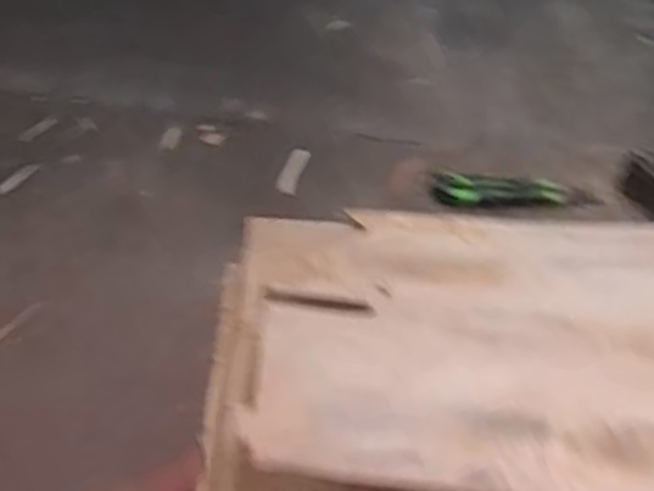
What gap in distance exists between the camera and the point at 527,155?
1033 millimetres

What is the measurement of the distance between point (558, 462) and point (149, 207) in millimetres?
1521

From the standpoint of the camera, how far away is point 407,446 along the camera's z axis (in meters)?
0.506

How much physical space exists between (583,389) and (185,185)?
4.776 ft

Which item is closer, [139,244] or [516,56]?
[139,244]

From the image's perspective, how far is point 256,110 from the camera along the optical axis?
6.637 ft

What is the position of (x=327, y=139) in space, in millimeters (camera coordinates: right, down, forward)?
(0, -269, 2064)

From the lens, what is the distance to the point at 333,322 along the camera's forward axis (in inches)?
23.39

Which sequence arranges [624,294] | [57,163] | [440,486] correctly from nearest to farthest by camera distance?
[440,486] < [624,294] < [57,163]

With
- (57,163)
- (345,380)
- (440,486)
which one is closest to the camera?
(440,486)

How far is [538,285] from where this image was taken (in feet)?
2.173

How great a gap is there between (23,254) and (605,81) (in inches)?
60.63

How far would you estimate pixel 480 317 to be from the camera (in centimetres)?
61.9

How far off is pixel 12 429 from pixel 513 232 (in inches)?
47.57

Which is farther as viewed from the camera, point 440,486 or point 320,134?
point 320,134

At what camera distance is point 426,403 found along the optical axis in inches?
21.06

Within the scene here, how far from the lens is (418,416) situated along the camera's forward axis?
52.6cm

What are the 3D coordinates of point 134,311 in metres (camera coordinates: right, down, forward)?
(-0.388, 0.133, 1.630)

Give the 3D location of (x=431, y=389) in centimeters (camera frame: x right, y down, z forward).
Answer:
(6.8, 9.4, 54.7)

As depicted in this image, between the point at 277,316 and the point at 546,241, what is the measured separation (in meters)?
0.268

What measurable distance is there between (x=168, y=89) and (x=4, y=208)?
20.36 inches

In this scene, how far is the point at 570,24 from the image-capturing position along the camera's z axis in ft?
7.306
